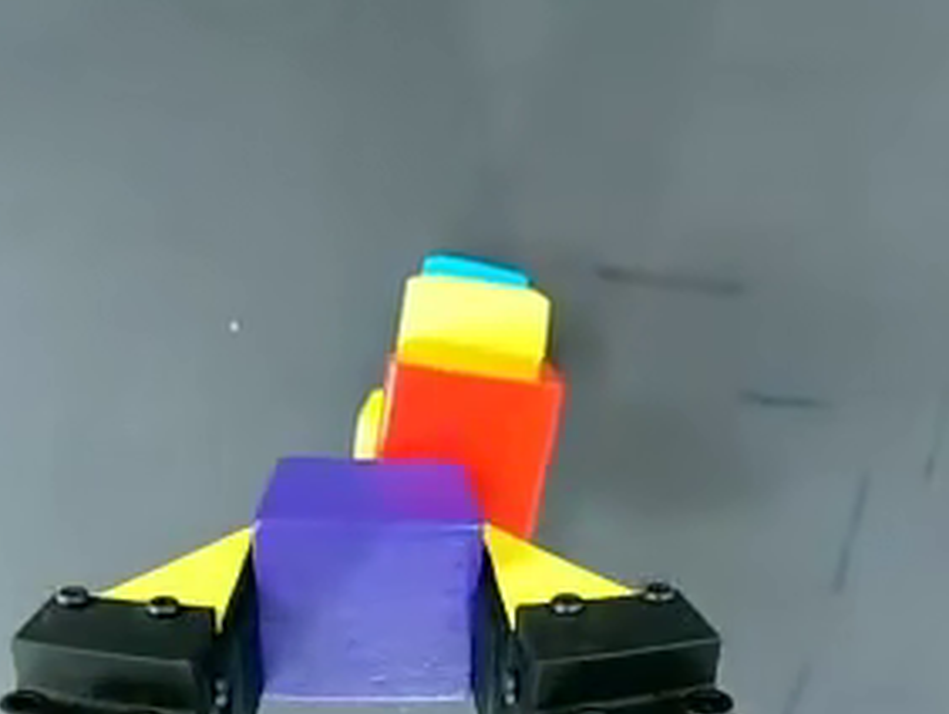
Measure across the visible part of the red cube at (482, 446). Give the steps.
Actual size ≈ 2.9 cm
Opposite edges: (384, 435), (551, 454)
Apparent size = √((551 − 384)² + (454 − 435)²) = 168 px
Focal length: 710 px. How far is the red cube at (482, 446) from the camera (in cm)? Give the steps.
Depth = focal length × actual size ÷ apparent size = 710 × 2.9 ÷ 168 = 12.3 cm
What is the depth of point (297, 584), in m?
0.093
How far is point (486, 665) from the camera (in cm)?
8.5
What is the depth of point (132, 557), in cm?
25.4
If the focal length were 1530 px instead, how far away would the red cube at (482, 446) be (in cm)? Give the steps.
Depth = focal length × actual size ÷ apparent size = 1530 × 2.9 ÷ 168 = 26.4 cm
